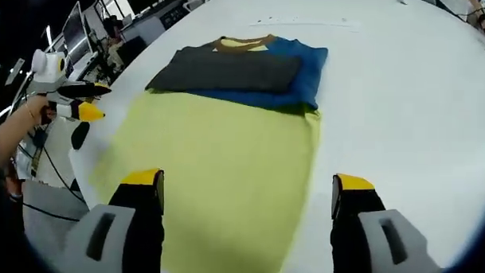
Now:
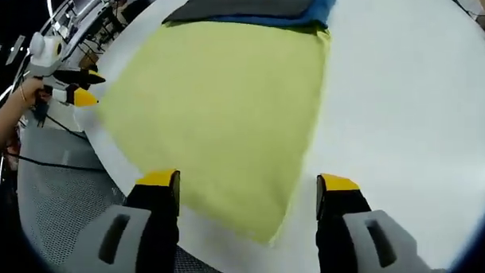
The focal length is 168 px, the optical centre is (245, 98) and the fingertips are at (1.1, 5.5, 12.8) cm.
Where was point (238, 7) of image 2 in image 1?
[219, 78]
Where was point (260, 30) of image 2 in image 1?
[243, 110]
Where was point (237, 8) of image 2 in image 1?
[218, 79]
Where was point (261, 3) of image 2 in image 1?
[244, 72]
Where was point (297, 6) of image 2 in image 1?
[283, 75]
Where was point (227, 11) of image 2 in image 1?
[208, 83]
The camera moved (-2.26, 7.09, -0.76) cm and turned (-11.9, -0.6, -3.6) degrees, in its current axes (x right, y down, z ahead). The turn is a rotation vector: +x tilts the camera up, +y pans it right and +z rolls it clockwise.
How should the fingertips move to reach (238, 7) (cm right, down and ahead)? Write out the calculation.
Same point in image 1: (219, 78)
Lens distortion: too large to triangulate
Depth ≈ 27.5 cm
Right of the camera ≈ -1.2 cm
Down from the camera ≈ -16.6 cm
From the fingertips = (right, down, depth) - fingertips = (-1.2, -16.6, 27.5) - (1.1, 5.5, 12.8) = (-2.3, -22.1, 14.7) cm
Is that point where the fingertips would close? no
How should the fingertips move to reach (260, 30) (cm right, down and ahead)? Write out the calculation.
Same point in image 1: (243, 110)
Lens distortion: too large to triangulate
Depth ≈ 23.0 cm
Right of the camera ≈ 2.1 cm
Down from the camera ≈ -9.9 cm
From the fingertips = (right, down, depth) - fingertips = (2.1, -9.9, 23.0) - (1.1, 5.5, 12.8) = (1.0, -15.4, 10.2) cm
Is that point where the fingertips would close? no
